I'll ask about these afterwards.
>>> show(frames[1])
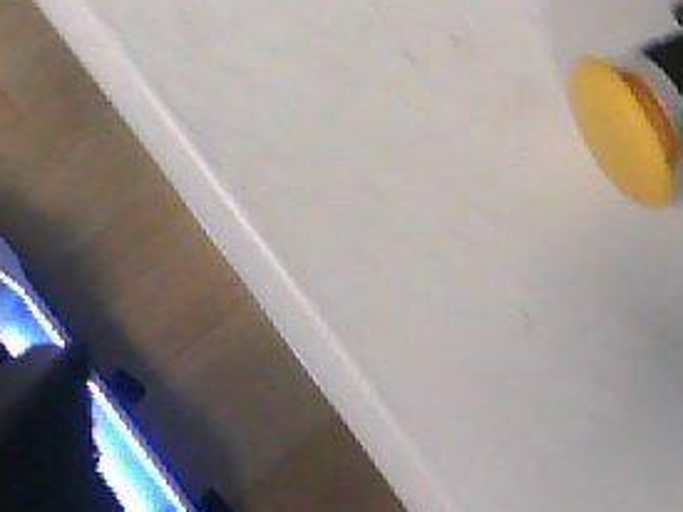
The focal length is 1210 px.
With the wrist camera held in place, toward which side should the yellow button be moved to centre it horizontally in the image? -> Left
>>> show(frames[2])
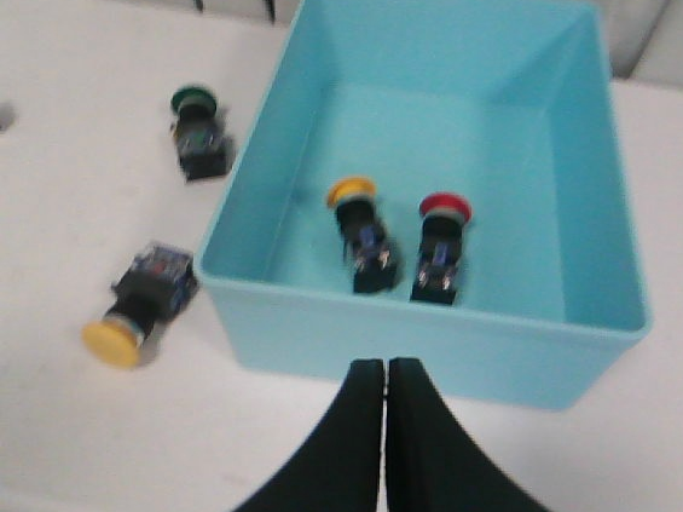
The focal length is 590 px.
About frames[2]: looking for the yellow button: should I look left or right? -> Left
